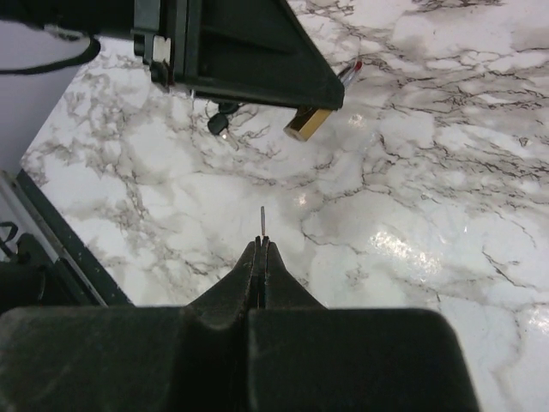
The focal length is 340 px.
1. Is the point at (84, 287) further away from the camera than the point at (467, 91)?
Yes
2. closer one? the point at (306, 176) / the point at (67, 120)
The point at (306, 176)
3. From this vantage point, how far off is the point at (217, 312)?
0.077 m
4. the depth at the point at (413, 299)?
0.218 m
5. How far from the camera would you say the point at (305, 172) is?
0.286 m
